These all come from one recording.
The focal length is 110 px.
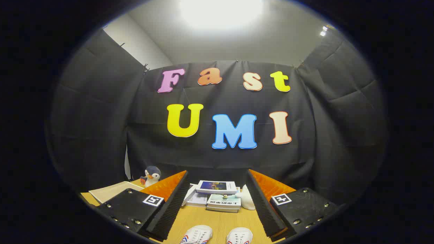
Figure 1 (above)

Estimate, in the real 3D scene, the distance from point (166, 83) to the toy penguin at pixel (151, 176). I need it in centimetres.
Point (166, 83) and the toy penguin at pixel (151, 176) sit about 100.7cm from each other.
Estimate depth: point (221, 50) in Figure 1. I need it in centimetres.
The camera is separated from point (221, 50) in Figure 1 by 192.0cm.
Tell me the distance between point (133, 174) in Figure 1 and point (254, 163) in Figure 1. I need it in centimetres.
Measured point to point, point (133, 174) in Figure 1 and point (254, 163) in Figure 1 are 125.9cm apart.
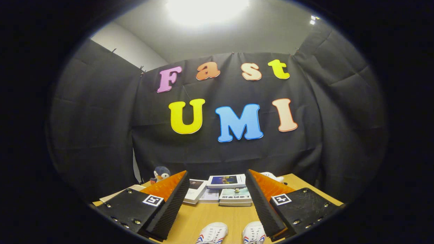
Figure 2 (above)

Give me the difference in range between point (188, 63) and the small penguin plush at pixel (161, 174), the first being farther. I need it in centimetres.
The front-to-back separation from the small penguin plush at pixel (161, 174) back to point (188, 63) is 53.8cm.
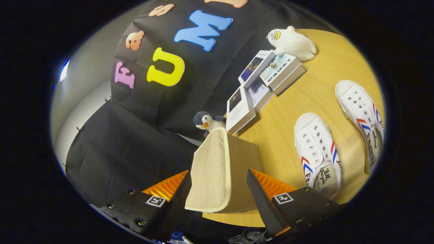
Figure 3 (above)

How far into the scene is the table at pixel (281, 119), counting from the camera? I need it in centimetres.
Seen from the camera, the table at pixel (281, 119) lies at a depth of 33.7cm.
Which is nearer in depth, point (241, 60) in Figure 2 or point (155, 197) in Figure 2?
Depth-wise, of point (241, 60) in Figure 2 and point (155, 197) in Figure 2, the nearer is point (155, 197) in Figure 2.
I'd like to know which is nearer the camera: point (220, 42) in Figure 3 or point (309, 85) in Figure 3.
Checking point (220, 42) in Figure 3 against point (309, 85) in Figure 3, the one with less depth is point (309, 85) in Figure 3.
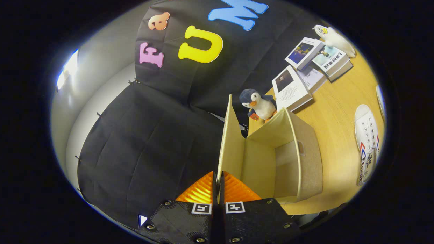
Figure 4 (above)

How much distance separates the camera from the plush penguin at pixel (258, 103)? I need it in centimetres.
The photo places the plush penguin at pixel (258, 103) at a depth of 52.9cm.
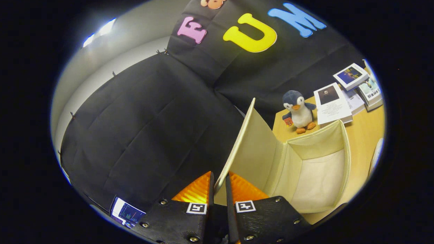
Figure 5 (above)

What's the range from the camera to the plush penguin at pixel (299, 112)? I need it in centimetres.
From where the picture was taken, the plush penguin at pixel (299, 112) is about 42.4cm away.
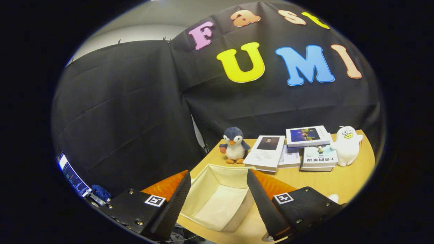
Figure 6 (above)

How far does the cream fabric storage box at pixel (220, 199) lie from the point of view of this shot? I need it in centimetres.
The photo places the cream fabric storage box at pixel (220, 199) at a depth of 38.1cm.
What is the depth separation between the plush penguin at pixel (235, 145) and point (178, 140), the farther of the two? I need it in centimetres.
Measured from the camera, point (178, 140) sits behind the plush penguin at pixel (235, 145) by 41.9cm.
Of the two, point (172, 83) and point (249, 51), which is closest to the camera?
In the comparison between point (172, 83) and point (249, 51), the closer to the camera is point (249, 51).
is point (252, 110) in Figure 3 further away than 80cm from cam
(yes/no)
No.
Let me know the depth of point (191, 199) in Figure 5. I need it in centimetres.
The camera sees point (191, 199) in Figure 5 at a depth of 7.2cm.
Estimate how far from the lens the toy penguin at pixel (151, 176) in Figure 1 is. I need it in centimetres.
The toy penguin at pixel (151, 176) in Figure 1 has a depth from the camera of 52.3cm.
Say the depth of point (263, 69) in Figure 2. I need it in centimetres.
The camera sees point (263, 69) in Figure 2 at a depth of 97.4cm.
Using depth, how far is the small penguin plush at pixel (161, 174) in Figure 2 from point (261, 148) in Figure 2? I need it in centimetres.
The estimated distance from point (261, 148) in Figure 2 to the small penguin plush at pixel (161, 174) in Figure 2 is 74.4cm.
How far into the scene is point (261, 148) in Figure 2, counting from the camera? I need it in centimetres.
From the lens, point (261, 148) in Figure 2 is about 82.9cm away.
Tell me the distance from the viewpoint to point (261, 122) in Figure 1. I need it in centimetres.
Point (261, 122) in Figure 1 lies at roughly 91.3cm from the camera.
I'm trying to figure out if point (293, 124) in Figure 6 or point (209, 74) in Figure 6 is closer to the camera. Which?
In the comparison between point (293, 124) in Figure 6 and point (209, 74) in Figure 6, the closer to the camera is point (293, 124) in Figure 6.
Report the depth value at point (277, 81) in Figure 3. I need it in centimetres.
From where the picture was taken, point (277, 81) in Figure 3 is about 33.6cm away.
